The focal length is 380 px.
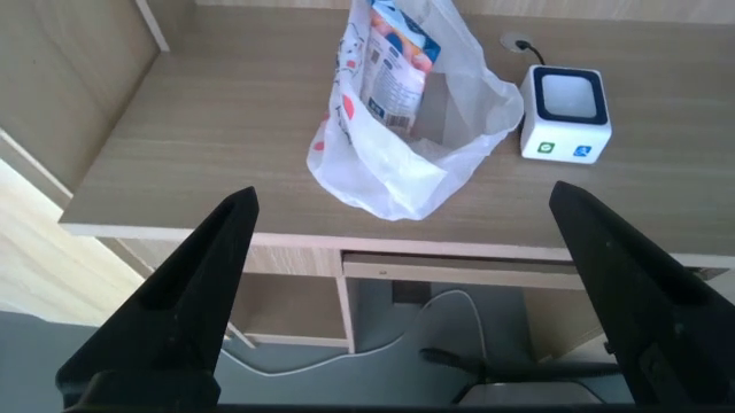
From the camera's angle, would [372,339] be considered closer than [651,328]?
No

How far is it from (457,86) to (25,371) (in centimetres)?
121.7

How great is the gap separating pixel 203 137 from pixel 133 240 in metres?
0.150

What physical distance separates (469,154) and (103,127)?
18.20 inches

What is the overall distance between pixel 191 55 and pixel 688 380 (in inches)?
25.89

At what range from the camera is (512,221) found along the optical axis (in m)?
0.415

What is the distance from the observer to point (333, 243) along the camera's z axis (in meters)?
0.411

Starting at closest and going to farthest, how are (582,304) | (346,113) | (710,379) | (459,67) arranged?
(710,379) → (346,113) → (459,67) → (582,304)

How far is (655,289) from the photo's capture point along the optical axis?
0.262 ft

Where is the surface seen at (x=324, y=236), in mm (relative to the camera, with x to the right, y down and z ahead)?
(-40, 22, 403)

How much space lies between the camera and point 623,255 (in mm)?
90

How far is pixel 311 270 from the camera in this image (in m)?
0.519

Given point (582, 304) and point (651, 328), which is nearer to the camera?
point (651, 328)

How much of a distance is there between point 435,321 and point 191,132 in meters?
0.785

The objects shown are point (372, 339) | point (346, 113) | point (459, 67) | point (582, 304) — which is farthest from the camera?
point (372, 339)

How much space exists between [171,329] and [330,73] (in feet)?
1.743

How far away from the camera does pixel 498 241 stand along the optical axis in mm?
401

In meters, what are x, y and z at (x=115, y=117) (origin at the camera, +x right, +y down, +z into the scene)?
(-0.333, -0.133, 0.514)

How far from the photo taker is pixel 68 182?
457 mm

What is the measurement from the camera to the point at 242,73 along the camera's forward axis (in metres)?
0.553

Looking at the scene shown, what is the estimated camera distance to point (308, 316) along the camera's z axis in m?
0.927

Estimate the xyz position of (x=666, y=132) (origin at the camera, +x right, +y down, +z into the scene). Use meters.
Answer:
(0.400, -0.111, 0.495)

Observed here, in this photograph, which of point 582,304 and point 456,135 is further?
point 582,304
